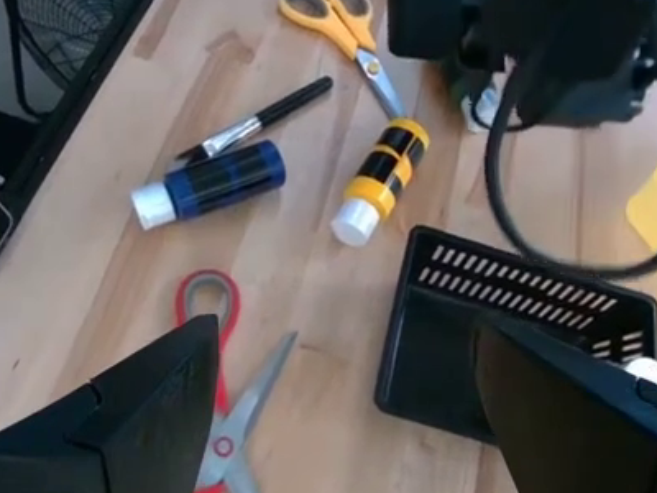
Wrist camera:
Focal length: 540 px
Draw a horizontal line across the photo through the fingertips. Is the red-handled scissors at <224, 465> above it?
No.
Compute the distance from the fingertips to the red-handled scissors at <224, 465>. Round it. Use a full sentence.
Distance from the claw tips to the red-handled scissors at <224, 465> is estimated at 0.22 m.
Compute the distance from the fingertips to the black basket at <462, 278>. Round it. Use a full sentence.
Distance from the claw tips to the black basket at <462, 278> is estimated at 0.25 m.
